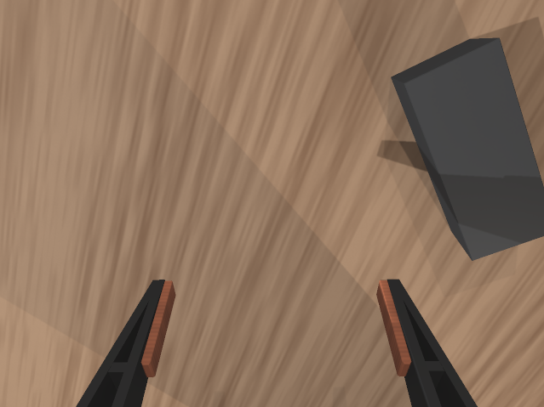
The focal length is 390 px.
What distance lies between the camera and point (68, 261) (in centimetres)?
23.8

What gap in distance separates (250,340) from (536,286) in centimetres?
16.5

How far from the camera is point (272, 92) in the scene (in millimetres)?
188

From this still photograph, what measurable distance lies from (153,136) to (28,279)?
0.130 metres

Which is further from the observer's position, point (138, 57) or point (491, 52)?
point (138, 57)

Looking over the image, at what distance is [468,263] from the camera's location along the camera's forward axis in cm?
21.0

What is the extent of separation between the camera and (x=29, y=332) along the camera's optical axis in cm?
26.4

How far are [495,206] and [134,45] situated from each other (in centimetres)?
17.8

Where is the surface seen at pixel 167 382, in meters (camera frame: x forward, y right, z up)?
(0.268, -0.071, -0.121)

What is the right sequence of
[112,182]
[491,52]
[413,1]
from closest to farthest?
[491,52] → [413,1] → [112,182]

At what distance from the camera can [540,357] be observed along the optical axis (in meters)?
0.227

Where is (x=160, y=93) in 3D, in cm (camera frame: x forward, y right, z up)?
(19.4, -5.5, 5.4)

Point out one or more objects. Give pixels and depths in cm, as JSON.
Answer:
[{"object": "block", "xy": [476, 146], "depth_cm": 15.7}]

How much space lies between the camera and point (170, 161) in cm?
20.7

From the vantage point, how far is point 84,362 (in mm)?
269

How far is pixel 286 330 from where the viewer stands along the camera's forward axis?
240 millimetres

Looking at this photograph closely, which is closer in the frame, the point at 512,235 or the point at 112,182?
the point at 512,235

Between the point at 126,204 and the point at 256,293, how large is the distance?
0.090m
